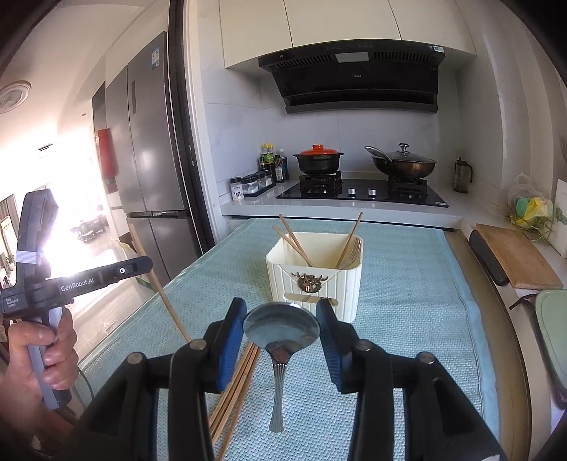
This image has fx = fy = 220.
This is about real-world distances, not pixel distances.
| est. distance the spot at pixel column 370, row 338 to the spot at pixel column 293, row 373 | 14.2 cm. |
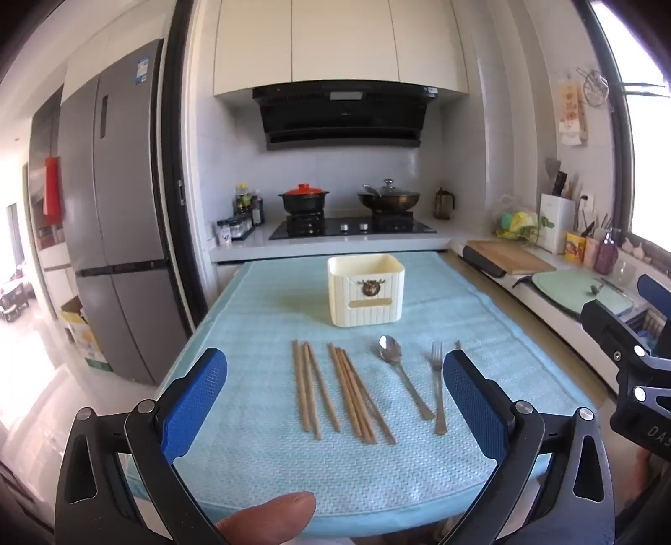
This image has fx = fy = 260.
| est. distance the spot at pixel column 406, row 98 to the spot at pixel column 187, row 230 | 118.1 cm. |
